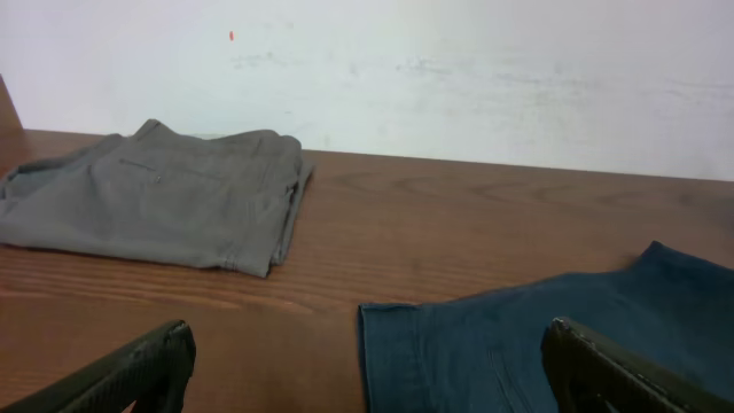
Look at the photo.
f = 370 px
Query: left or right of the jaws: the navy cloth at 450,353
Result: Hmm, right.
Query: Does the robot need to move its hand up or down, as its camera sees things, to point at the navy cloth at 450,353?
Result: It has to go down to point at the navy cloth at 450,353.
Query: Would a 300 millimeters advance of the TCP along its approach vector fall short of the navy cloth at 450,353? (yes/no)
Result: No
